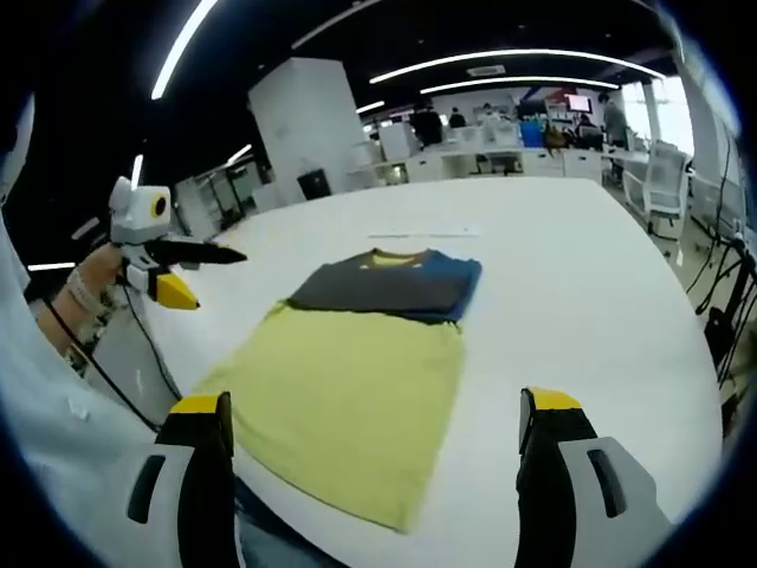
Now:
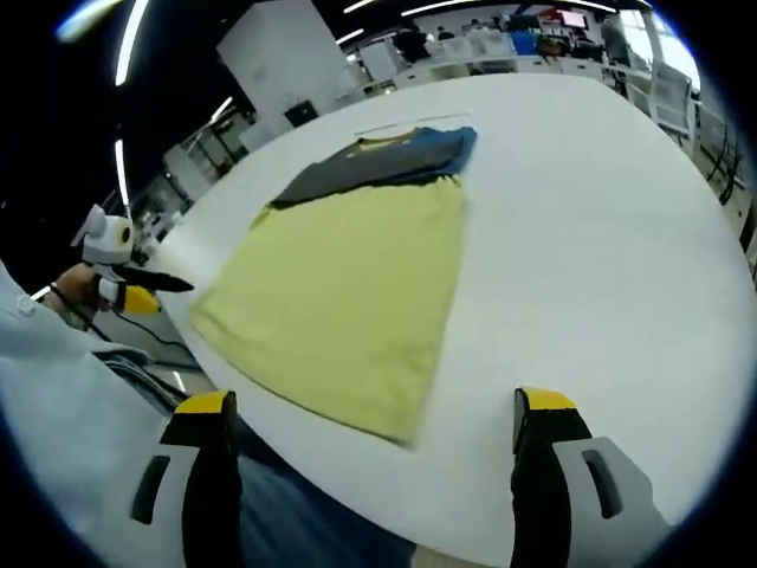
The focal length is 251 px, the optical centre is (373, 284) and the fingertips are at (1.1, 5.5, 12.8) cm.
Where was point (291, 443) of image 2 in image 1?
[305, 523]
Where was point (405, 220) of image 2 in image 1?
[411, 361]
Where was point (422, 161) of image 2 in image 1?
[432, 299]
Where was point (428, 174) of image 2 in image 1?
[436, 316]
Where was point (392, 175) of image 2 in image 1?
[403, 309]
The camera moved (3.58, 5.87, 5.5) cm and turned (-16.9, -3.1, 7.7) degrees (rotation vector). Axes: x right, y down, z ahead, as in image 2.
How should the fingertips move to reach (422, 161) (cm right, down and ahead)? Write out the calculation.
In image 1: (432, 299)
Lens distortion: too large to triangulate
Estimated depth: about 28.4 cm
Right of the camera: about 6.1 cm
Down from the camera: about -15.4 cm
Offset = (right, down, depth) - fingertips = (6.1, -15.4, 28.4) - (1.1, 5.5, 12.8) = (5.0, -20.9, 15.6) cm
Is that point where the fingertips would close? no
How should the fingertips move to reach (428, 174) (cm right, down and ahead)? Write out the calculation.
In image 1: (436, 316)
Lens distortion: too large to triangulate
Estimated depth: about 25.8 cm
Right of the camera: about 6.1 cm
Down from the camera: about -12.3 cm
Offset = (right, down, depth) - fingertips = (6.1, -12.3, 25.8) - (1.1, 5.5, 12.8) = (5.0, -17.8, 13.0) cm
Is that point where the fingertips would close? no
